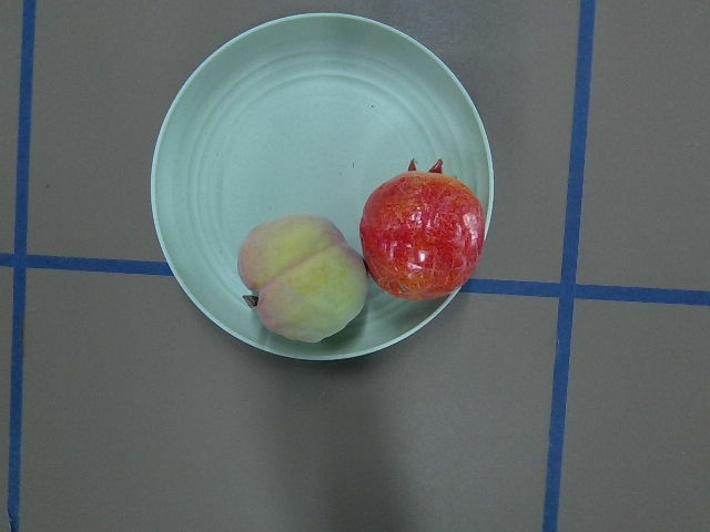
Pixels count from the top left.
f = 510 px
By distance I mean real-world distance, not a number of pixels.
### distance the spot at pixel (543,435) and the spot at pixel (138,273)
31.9 cm

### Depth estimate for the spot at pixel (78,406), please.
39.4 cm

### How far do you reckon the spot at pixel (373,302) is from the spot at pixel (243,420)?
13.3 cm

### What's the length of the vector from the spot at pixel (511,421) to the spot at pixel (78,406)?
32.7 cm

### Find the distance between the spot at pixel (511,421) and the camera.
36.6 cm

